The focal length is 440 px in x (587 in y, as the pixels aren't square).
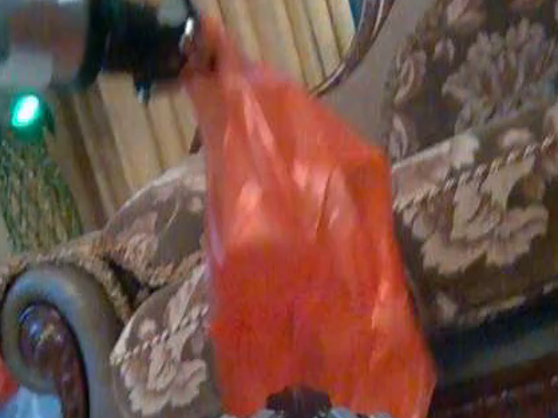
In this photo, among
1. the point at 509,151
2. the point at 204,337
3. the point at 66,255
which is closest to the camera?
the point at 509,151

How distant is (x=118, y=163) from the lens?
8.654 feet

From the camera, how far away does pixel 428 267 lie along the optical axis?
700 millimetres

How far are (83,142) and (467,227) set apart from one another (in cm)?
245.3

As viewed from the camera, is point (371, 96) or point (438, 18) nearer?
point (438, 18)

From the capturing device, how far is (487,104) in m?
1.210

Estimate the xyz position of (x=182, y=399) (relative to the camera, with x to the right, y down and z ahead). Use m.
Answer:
(-0.188, 0.280, 0.821)

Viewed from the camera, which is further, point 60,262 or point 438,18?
point 438,18

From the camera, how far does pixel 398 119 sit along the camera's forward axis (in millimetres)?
1324

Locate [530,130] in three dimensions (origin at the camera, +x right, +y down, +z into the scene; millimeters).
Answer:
(395, -91, 699)

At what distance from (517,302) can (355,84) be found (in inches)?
42.54

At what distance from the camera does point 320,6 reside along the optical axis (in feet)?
7.280

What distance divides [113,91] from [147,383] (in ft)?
6.329

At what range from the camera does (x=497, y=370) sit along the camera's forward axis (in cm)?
77.7

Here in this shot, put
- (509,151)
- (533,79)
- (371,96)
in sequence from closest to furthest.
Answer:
(509,151) → (533,79) → (371,96)

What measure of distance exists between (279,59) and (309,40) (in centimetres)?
17.1

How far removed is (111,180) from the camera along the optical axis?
105.10 inches

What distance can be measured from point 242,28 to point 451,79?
4.300 feet

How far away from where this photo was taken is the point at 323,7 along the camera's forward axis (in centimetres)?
221.7

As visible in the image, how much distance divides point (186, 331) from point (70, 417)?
0.392 meters

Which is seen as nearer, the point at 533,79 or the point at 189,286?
the point at 189,286

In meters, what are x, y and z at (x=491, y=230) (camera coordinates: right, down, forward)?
(0.329, 0.026, 0.677)

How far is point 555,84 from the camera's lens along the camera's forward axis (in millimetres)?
1176
